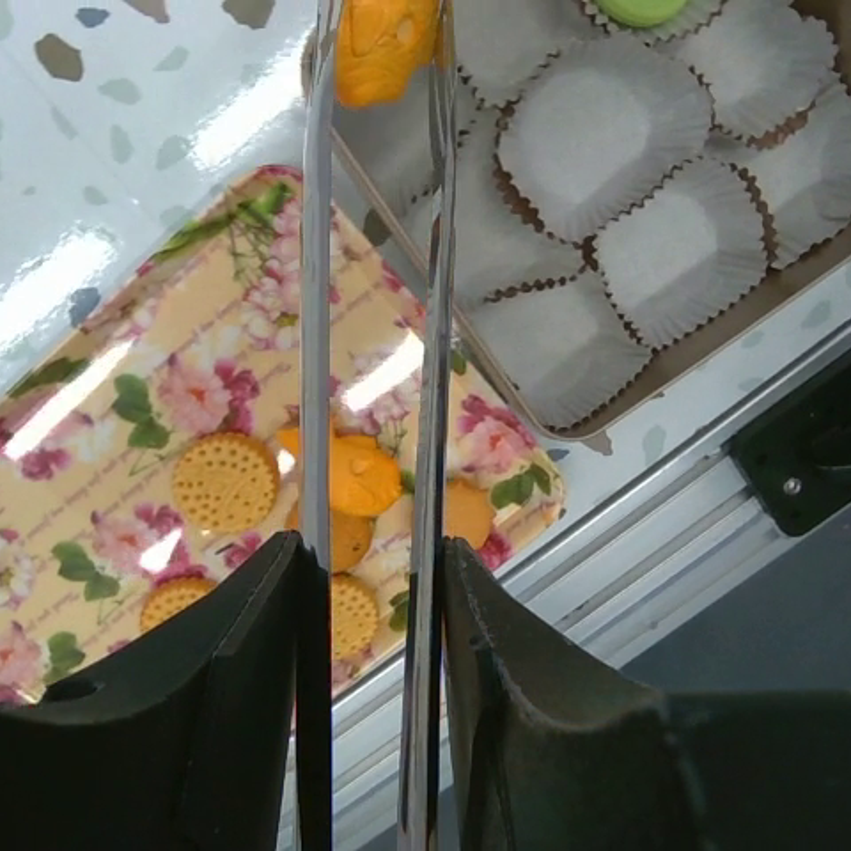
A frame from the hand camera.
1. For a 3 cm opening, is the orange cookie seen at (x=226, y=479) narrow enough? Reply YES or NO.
NO.
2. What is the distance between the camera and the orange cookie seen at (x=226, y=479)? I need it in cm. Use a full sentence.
The z-distance from the camera to the orange cookie seen at (x=226, y=479) is 31.4 cm.
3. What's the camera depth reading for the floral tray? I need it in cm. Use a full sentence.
The range from the camera to the floral tray is 33.0 cm.
